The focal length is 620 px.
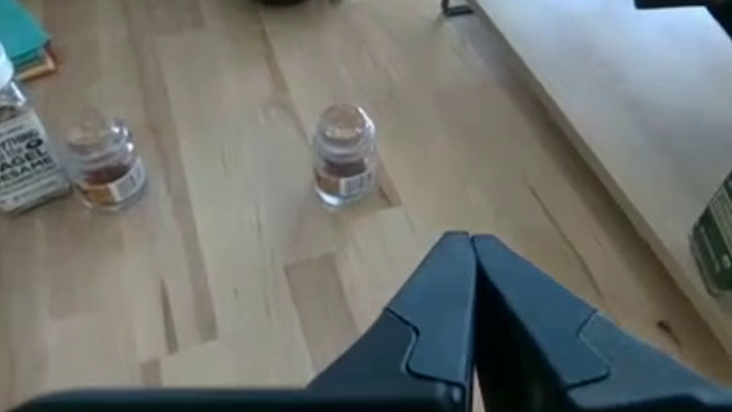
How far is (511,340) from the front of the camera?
0.07 m

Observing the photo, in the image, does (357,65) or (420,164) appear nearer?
(420,164)

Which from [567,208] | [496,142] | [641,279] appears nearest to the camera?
[641,279]

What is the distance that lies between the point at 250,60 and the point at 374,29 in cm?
11.0

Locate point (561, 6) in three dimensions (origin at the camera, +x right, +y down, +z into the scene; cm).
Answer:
(16.1, -16.3, 48.1)

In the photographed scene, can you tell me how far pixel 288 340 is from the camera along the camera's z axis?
13.99 inches

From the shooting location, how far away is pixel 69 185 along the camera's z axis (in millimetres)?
410

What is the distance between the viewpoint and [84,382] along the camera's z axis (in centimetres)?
34.2

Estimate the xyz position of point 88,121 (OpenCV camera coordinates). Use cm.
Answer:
(-16.4, -5.1, 37.5)

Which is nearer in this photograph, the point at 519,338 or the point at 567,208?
the point at 519,338

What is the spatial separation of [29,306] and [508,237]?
287mm

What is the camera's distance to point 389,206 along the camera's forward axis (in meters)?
0.41

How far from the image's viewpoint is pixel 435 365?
2.46 inches

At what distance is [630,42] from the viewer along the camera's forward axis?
45.3cm

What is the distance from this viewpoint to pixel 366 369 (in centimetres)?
6.2

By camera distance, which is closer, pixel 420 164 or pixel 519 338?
pixel 519 338

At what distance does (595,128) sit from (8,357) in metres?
0.37

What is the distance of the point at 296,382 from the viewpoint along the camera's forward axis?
1.119 ft

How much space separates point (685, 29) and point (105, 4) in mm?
493

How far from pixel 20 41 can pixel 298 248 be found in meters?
0.29

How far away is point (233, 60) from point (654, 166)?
13.02 inches

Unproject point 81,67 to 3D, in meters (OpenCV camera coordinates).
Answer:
(-0.223, -0.110, 0.492)

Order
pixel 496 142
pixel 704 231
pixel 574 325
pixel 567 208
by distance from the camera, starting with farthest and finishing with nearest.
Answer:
pixel 496 142 > pixel 567 208 > pixel 704 231 > pixel 574 325
